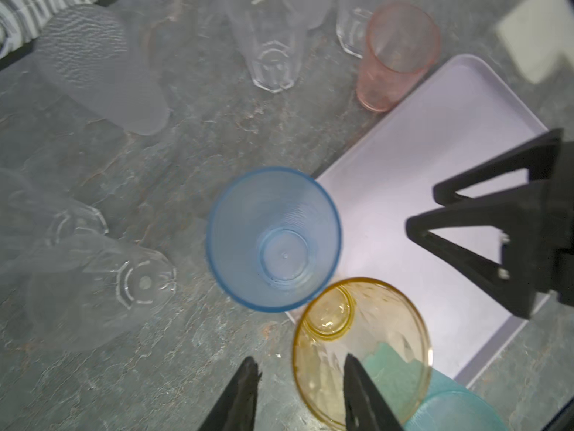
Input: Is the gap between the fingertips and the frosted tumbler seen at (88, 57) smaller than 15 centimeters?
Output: nope
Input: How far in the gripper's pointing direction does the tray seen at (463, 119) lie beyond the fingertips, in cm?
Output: 27.9
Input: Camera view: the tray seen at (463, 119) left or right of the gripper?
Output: right
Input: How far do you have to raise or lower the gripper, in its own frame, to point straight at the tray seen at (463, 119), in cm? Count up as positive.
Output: 5.9
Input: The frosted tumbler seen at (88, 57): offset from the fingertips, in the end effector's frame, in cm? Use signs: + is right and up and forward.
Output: [-18.8, 11.4, 20.3]
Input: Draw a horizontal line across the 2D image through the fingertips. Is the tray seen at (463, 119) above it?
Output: yep
